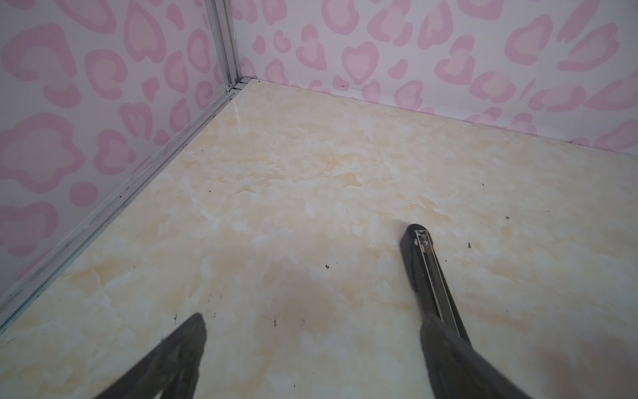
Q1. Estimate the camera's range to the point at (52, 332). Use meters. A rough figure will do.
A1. 0.20 meters

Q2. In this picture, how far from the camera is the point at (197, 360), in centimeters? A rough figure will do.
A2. 9 centimeters

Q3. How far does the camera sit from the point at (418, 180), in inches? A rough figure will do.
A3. 13 inches

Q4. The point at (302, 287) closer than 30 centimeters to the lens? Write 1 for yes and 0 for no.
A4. 1

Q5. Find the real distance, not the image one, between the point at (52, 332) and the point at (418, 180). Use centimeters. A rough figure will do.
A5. 44 centimeters

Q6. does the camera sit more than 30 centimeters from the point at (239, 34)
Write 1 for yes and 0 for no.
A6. 1

